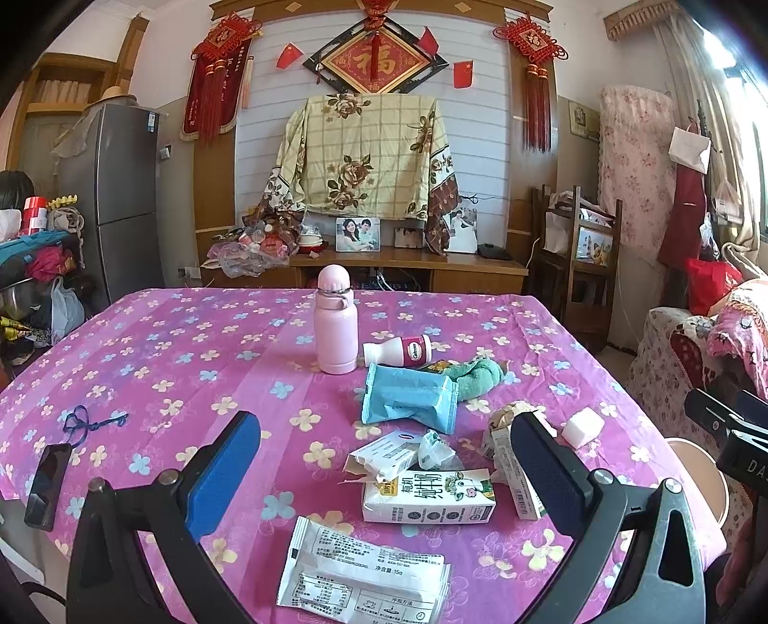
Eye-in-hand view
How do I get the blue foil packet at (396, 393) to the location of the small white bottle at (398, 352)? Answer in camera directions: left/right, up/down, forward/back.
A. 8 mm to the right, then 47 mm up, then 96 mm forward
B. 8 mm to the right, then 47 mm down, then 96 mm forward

A

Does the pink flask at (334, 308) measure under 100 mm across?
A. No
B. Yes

B

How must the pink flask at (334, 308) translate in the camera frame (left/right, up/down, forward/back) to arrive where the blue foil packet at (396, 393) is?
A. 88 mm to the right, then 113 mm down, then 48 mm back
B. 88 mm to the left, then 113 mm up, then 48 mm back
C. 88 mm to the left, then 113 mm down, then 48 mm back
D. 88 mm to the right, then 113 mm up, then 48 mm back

A

